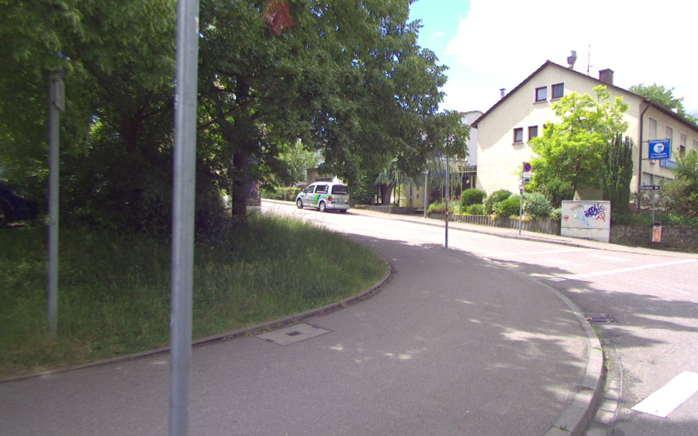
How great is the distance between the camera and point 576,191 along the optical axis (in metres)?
26.5

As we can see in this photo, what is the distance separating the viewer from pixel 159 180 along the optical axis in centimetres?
832

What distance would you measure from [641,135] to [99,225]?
83.3 ft

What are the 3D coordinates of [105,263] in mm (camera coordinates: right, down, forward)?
(-3825, 691, 7517)

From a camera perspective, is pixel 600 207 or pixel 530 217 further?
pixel 530 217

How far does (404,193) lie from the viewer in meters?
37.1

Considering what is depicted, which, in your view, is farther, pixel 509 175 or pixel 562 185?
pixel 509 175

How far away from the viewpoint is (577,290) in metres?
9.09

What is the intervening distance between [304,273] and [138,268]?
265 centimetres

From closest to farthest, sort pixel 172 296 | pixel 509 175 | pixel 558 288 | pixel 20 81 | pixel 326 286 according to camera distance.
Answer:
pixel 20 81
pixel 172 296
pixel 326 286
pixel 558 288
pixel 509 175

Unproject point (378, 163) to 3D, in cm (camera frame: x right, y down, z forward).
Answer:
(82, -142, 1270)

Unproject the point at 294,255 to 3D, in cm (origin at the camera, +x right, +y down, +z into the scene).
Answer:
(-113, 74, 971)

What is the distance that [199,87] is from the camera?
6.07 feet

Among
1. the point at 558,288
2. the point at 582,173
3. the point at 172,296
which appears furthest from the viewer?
the point at 582,173

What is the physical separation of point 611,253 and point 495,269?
8.25 meters

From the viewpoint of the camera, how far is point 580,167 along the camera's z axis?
2630cm

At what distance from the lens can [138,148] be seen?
31.6ft

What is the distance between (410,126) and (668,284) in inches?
265

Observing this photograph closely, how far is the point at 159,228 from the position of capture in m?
9.11

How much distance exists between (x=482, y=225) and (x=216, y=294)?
1894cm

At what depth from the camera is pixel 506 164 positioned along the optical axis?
98.4ft

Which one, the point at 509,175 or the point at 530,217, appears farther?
the point at 509,175

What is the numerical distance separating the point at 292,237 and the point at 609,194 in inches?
646
